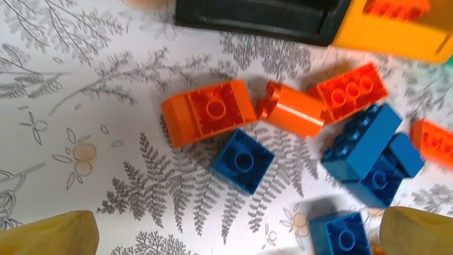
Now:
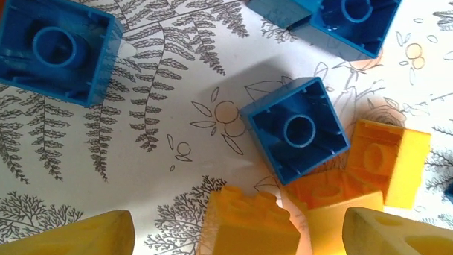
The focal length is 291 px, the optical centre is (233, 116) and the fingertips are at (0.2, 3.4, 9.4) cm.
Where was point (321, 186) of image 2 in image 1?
out of view
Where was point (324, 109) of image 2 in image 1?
[360, 231]
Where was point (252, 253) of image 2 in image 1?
out of view
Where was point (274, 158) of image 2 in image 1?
[333, 252]
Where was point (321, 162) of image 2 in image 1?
out of view
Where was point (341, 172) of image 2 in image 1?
out of view
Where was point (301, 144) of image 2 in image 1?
[347, 248]
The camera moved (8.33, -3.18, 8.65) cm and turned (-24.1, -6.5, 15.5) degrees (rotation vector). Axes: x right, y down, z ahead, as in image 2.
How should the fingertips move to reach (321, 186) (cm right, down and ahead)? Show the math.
Match in image 1: out of view, so can't triangulate
Estimated depth ≈ 12.6 cm
Right of the camera = (x - centre x) × depth / focal length = (321 - 233) × 12.6 / 291 = 3.8 cm
Down from the camera = (y - centre y) × depth / focal length = (186 - 116) × 12.6 / 291 = 3.0 cm
Offset = (right, down, depth) - fingertips = (3.8, 3.0, 12.6) - (0.2, 3.4, 9.4) = (3.6, -0.4, 3.2) cm
Between the fingers? no
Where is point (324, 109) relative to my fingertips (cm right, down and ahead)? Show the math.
Match in image 1: (360, 231)
Lens distortion: small
Corrected for the turn = (360, 231) rotated by (24.1, 6.5, -15.5) degrees = (404, 65)
Shift in x = 404 - 324 = 80 px
Pixels from centre = 404 - 233 = 171 px
Depth = (focal length × move right - pixels from centre × move ahead) / shift = (291 × 8.33 - 171 × 8.65) / 80 = (2424.03 - 1479.15) / 80 = 944.88 / 80 = 11.8 cm
Right of the camera = (x - centre x) × depth / focal length = (324 - 233) × 11.8 / 291 = 3.7 cm
Down from the camera = (y - centre y) × depth / focal length = (109 - 116) × 11.8 / 291 = -0.3 cm
Offset = (right, down, depth) - fingertips = (3.7, -0.3, 11.8) - (0.2, 3.4, 9.4) = (3.5, -3.7, 2.4) cm
Between the fingers? no
